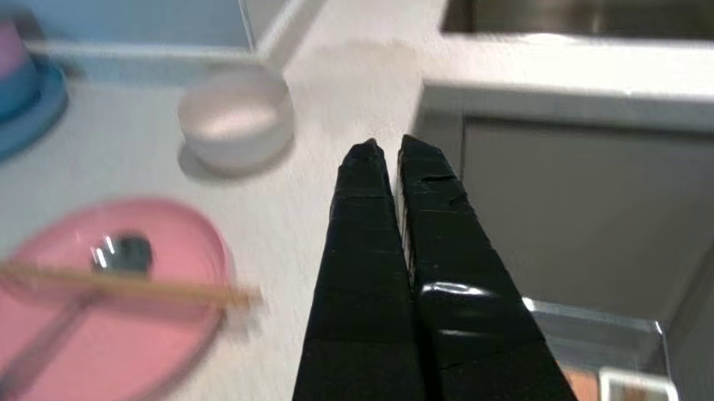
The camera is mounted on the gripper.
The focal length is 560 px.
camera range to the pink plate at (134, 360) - 36.3 cm
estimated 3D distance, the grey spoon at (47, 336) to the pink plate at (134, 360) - 6.7 cm
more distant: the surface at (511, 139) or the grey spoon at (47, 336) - the surface at (511, 139)
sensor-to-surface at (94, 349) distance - 36.6 cm
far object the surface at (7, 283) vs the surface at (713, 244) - the surface at (713, 244)
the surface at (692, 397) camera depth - 67.4 cm
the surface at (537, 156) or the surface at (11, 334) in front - the surface at (11, 334)
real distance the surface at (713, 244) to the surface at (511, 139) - 30.4 cm
